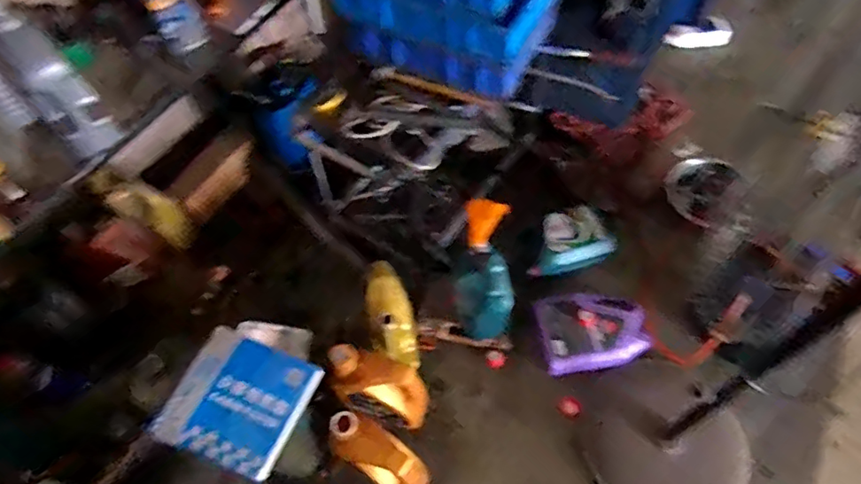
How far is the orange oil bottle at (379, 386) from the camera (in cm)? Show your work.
Opposite edges: (329, 367), (430, 403)
Actual span: about 25.9 cm
Apparent span = sqrt((430 - 329)^2 + (403 - 367)^2) = 107 px
Focal length: about 550 px
Distance = focal length * actual span / apparent span = 550 * 25.9 / 107 = 133.1 cm
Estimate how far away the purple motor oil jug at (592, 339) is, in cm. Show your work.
Opposite edges: (538, 337), (651, 337)
Actual span: about 30.5 cm
Apparent span = 651 - 538 = 113 px
Distance = focal length * actual span / apparent span = 550 * 30.5 / 113 = 148.5 cm
